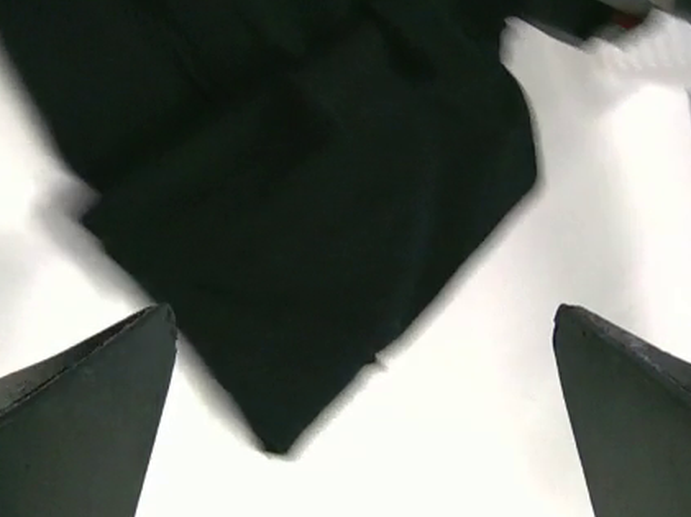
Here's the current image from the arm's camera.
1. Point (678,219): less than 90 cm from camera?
Yes.
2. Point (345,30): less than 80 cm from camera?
Yes.
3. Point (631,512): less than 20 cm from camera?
Yes.
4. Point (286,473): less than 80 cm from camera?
Yes.
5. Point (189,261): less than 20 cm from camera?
No.
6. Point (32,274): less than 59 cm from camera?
Yes.
